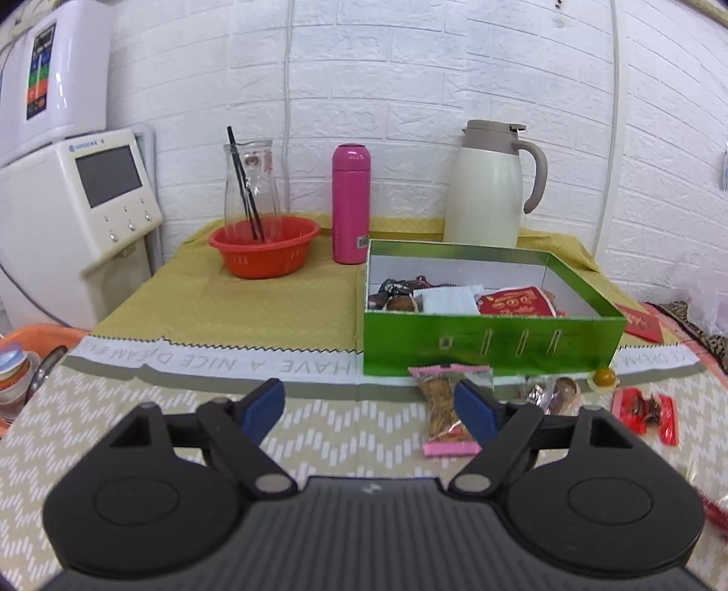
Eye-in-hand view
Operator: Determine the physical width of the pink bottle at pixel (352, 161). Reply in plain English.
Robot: Roughly 6.1 cm.
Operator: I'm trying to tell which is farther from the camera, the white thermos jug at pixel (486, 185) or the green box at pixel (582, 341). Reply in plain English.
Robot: The more distant is the white thermos jug.
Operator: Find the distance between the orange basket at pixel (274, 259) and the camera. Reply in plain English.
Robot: It's about 48.3 cm away.
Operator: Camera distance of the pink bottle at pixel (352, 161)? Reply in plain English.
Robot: 50.1 cm from the camera.
